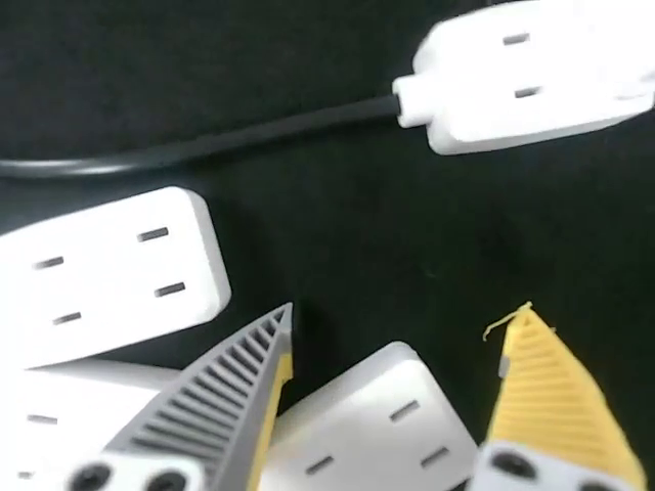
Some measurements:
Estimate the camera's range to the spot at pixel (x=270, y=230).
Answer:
118 mm
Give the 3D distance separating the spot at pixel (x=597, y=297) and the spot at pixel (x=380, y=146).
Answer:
73 mm
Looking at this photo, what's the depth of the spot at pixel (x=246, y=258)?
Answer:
117 mm
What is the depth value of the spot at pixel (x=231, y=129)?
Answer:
110 mm
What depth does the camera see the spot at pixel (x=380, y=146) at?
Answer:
118 mm
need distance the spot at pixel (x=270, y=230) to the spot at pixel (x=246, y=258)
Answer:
9 mm
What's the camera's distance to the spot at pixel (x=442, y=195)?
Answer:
121 mm
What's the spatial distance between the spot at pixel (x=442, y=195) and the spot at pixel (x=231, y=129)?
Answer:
56 mm
